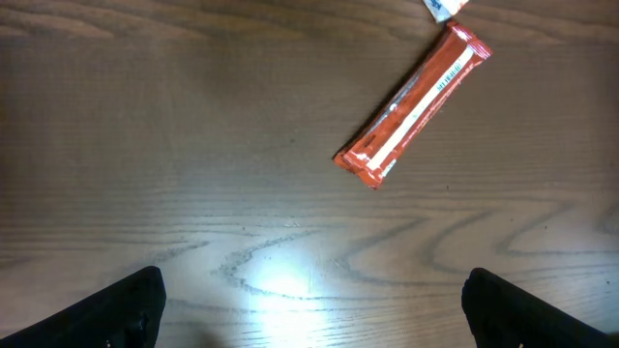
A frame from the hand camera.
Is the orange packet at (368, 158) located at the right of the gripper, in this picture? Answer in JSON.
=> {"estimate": true}
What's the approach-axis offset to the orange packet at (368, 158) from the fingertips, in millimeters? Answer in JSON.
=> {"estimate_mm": 202}
